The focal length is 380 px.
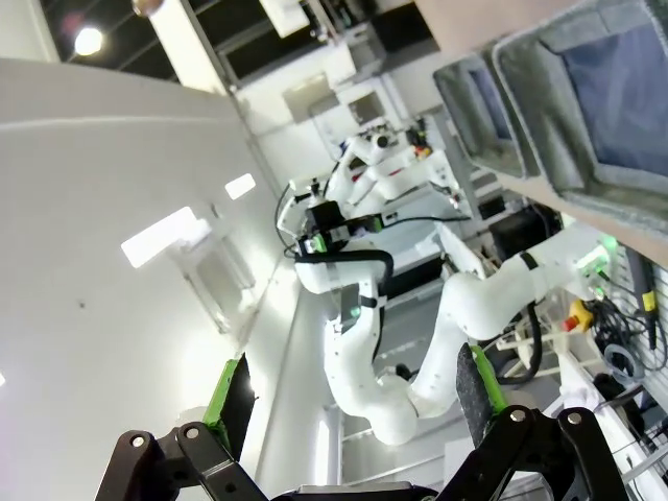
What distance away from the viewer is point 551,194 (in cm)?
62.5

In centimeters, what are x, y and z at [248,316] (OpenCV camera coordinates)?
(-71.7, 48.4, 319.6)

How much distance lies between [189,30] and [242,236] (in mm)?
3554

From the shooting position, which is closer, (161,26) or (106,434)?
(106,434)

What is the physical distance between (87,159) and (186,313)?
3.938 ft

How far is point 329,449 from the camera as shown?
3.230 m

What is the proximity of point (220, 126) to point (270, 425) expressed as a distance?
3633 millimetres

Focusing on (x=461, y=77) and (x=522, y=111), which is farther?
(x=461, y=77)

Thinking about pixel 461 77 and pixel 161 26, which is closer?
pixel 461 77

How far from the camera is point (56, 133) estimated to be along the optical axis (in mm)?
1739

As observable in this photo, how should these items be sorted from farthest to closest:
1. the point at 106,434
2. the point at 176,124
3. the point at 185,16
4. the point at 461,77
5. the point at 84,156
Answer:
1. the point at 185,16
2. the point at 176,124
3. the point at 84,156
4. the point at 106,434
5. the point at 461,77

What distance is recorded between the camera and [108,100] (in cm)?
236.1

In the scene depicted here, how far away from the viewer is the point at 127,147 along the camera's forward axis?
2.457 metres

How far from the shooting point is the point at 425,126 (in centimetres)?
213.2

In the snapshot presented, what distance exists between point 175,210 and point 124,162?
0.586 meters

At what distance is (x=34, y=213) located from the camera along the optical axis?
1447 millimetres

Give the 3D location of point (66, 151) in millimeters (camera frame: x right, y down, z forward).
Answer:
(-1562, -634, 1793)

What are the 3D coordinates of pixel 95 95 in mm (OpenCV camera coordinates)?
(-1720, -1192, 2212)

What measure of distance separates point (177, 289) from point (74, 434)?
1.323 metres

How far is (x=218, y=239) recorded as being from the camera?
325.1 centimetres

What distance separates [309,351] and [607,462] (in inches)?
158.70

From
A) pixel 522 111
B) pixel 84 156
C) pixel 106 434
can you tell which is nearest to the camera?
pixel 522 111

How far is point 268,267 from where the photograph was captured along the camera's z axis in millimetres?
4099
